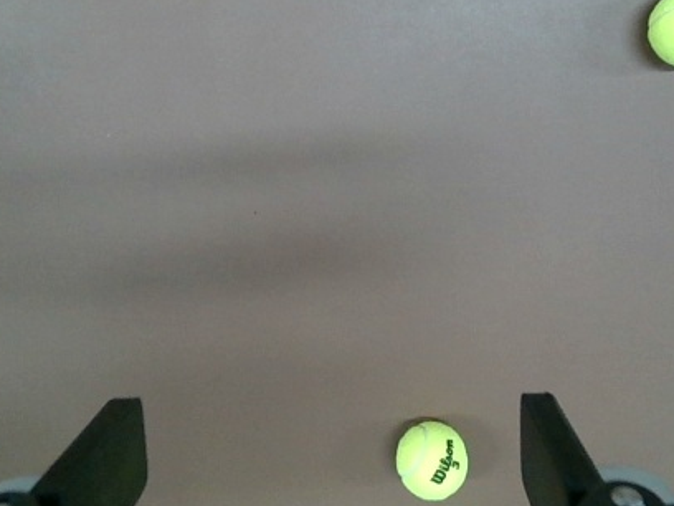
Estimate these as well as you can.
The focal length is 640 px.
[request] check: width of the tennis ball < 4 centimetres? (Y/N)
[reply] N
